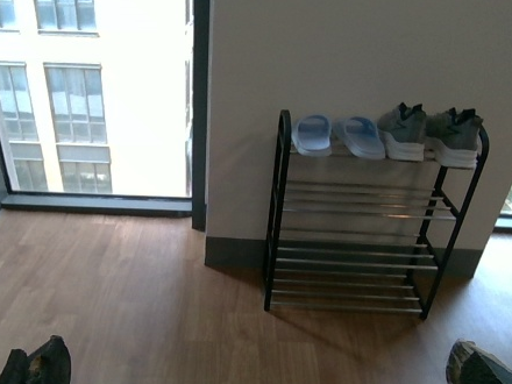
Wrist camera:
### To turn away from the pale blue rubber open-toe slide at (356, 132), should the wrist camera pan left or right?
left

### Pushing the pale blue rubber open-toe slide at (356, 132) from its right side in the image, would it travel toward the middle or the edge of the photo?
the middle

